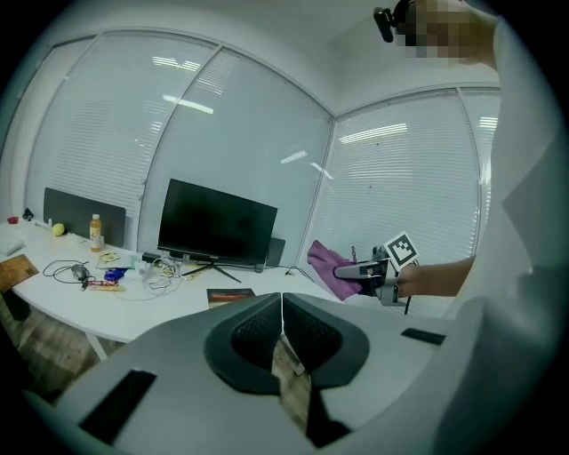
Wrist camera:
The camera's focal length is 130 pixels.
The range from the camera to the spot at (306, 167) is 109.4cm.
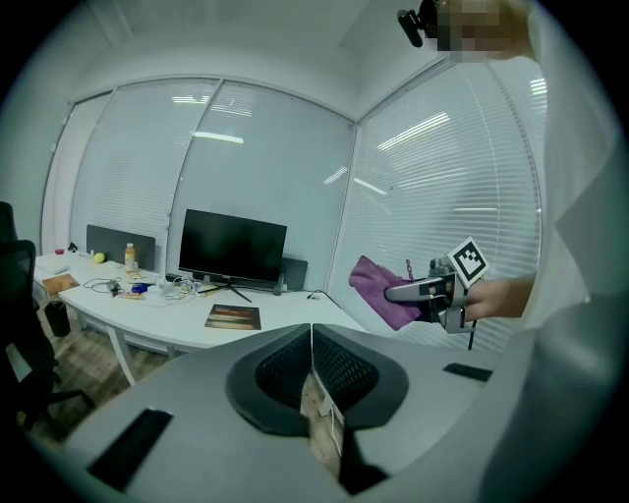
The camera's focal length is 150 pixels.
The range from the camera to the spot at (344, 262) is 110.3cm.
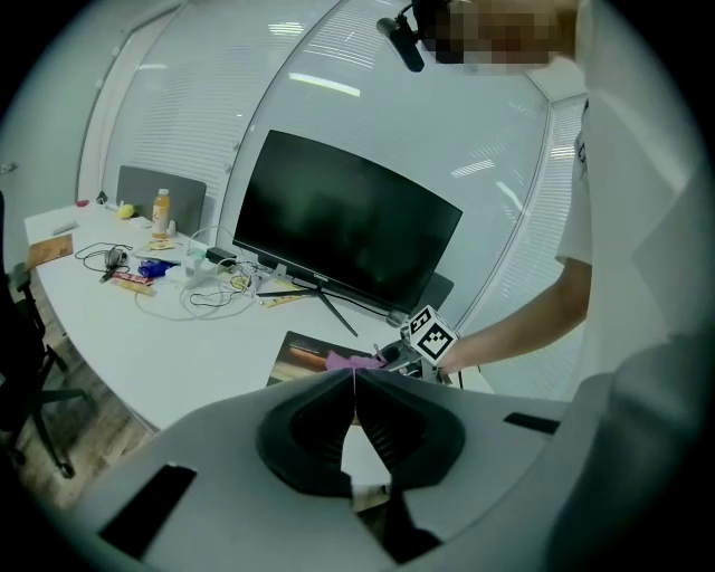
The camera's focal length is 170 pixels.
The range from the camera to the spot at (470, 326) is 77.0cm.
